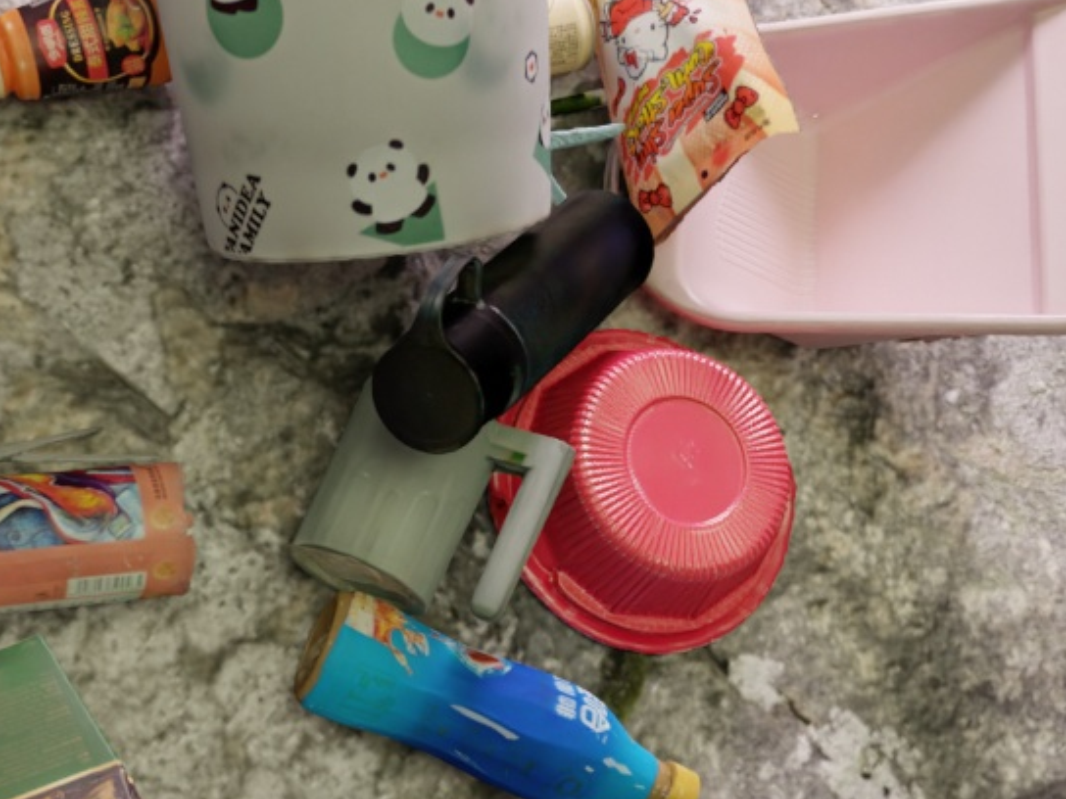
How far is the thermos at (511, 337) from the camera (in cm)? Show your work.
Edges: (387, 430), (634, 205)
Actual size parallel to the image plane ≈ 17.6 cm
Size in pixels = √((634 - 387)² + (430 - 205)²) = 334 px
Focal length ≈ 1800 px
Depth = focal length · actual size / size in pixels = 1800 · 17.6 / 334 = 94.9 cm
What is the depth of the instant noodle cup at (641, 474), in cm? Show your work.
Edges: (648, 332), (650, 655)
Actual size parallel to the image plane ≈ 18.3 cm
Size in pixels = √((650 - 648)² + (655 - 332)²) = 323 px
Depth = focal length · actual size / size in pixels = 1800 · 18.3 / 323 = 102.0 cm
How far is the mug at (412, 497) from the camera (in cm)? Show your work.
Edges: (323, 476), (536, 541)
Actual size parallel to the image plane ≈ 11.6 cm
Size in pixels = √((536 - 323)² + (541 - 476)²) = 223 px
Depth = focal length · actual size / size in pixels = 1800 · 11.6 / 223 = 93.6 cm
